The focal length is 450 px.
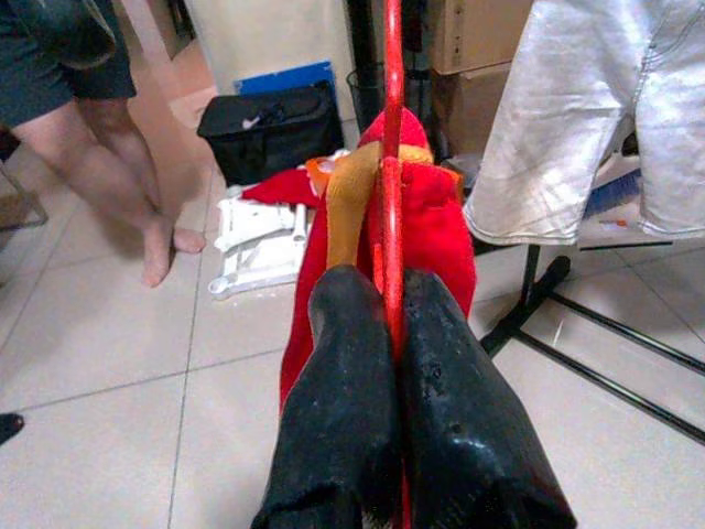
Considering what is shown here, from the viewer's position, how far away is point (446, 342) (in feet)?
0.218

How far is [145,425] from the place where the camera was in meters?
0.937

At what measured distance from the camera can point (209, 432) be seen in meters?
0.888

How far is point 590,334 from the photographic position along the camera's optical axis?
883 mm

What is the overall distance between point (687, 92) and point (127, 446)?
1.113 meters

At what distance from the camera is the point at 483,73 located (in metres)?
0.990

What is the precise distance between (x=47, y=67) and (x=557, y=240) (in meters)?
1.016

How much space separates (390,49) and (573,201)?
60.2 cm

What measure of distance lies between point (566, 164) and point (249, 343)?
2.502 feet

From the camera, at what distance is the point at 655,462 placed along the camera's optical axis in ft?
2.324

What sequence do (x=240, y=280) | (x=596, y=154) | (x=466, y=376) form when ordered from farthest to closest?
1. (x=240, y=280)
2. (x=596, y=154)
3. (x=466, y=376)

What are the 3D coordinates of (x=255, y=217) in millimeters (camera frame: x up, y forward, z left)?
(125, 1243, 264)

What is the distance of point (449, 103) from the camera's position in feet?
3.529

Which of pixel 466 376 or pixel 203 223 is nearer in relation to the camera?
pixel 466 376

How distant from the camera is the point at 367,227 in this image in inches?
4.78

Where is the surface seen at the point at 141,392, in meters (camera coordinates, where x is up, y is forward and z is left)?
(-0.297, 1.004, 0.472)

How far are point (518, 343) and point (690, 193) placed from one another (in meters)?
0.429

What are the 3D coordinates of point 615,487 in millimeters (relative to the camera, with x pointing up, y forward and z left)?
(-358, 696, -425)

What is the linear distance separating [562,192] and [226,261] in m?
0.876

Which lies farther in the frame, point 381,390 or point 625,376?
point 625,376

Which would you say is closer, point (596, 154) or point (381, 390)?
point (381, 390)

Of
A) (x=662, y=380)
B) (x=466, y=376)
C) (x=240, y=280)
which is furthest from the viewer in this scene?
(x=240, y=280)

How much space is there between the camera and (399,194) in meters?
0.093
